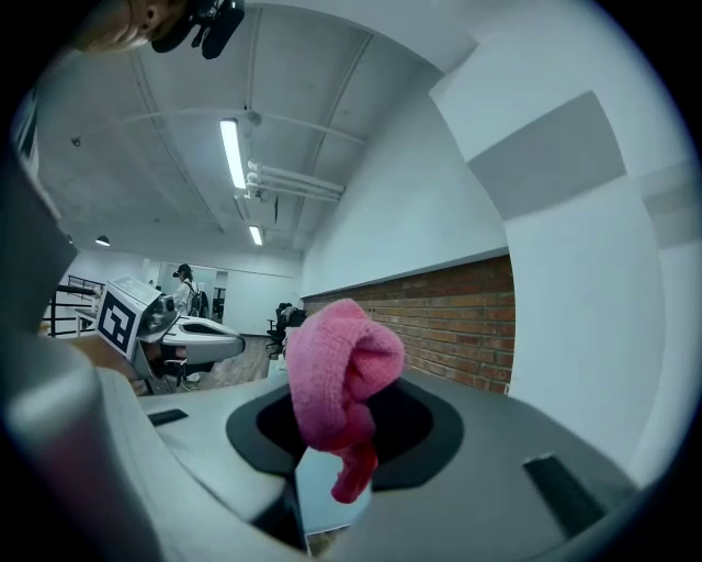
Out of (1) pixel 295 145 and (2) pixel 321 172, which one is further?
(2) pixel 321 172

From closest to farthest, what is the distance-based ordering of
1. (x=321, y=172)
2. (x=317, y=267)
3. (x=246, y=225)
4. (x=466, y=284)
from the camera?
(x=466, y=284) → (x=321, y=172) → (x=317, y=267) → (x=246, y=225)

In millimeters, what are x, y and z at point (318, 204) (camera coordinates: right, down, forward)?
(-603, -1416, 2945)

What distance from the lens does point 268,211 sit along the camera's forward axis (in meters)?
2.615

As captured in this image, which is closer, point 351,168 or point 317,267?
point 351,168

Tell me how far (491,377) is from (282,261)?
18.630 ft

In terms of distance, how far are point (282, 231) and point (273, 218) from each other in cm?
137.4

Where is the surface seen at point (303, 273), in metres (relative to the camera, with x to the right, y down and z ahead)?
(-1.450, -0.168, 4.957)

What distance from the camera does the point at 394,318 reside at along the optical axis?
3.643ft

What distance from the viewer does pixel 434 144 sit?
0.676 meters

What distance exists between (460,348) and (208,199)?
15.701ft

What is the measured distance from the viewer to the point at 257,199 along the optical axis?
225.8 centimetres

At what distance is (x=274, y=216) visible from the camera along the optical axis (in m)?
2.801

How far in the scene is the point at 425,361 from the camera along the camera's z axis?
0.808 m

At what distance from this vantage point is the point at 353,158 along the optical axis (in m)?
1.874

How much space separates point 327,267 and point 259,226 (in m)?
2.282

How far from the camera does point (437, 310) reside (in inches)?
31.24
